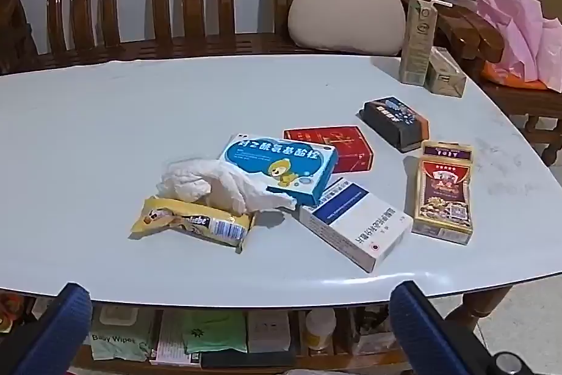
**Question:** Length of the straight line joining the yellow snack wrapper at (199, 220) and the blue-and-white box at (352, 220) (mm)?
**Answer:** 127mm

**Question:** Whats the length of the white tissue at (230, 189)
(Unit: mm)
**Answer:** 113mm or so.

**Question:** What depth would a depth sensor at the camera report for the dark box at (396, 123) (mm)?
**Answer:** Around 405mm.

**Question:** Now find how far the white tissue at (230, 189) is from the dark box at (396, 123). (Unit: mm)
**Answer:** It comes to 235mm.

